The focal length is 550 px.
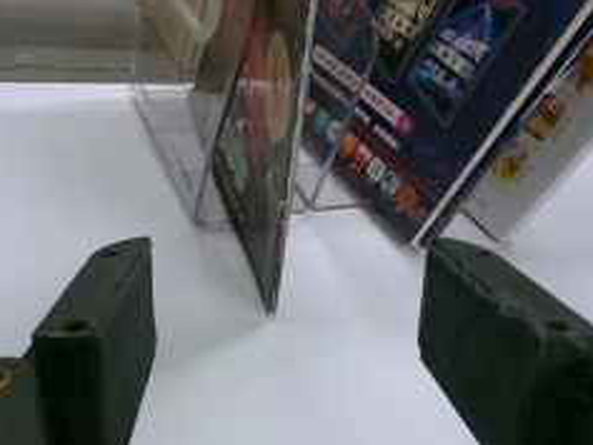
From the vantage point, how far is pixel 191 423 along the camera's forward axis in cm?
22.8

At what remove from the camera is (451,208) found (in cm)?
33.9

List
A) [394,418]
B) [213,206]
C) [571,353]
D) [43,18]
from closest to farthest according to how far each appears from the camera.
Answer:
[571,353] < [394,418] < [213,206] < [43,18]

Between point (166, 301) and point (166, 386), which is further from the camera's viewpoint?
point (166, 301)

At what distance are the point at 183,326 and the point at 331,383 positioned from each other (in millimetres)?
78

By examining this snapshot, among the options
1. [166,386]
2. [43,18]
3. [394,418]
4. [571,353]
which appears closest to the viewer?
[571,353]

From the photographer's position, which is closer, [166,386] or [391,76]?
[166,386]

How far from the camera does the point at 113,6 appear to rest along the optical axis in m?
2.063

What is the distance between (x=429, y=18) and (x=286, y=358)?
0.213m

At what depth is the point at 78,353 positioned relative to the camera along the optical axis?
0.219 feet

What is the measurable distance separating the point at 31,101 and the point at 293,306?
0.230 meters

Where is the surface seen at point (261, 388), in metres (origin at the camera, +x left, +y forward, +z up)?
(0.017, 0.252, -0.078)

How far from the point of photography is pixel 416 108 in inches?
13.48

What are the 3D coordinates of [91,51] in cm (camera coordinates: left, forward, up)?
(68.4, 176.2, 57.0)

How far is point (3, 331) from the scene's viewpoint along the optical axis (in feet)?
0.751

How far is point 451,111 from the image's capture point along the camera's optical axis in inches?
12.77

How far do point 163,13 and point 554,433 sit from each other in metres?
0.317

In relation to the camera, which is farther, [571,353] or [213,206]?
[213,206]

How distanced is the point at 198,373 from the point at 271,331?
0.048 metres

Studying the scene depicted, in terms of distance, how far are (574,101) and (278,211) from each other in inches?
8.54

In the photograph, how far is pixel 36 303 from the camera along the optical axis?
0.804 feet

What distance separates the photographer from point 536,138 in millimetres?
369

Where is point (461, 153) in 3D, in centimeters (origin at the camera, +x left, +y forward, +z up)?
(-9.3, 32.1, 3.9)
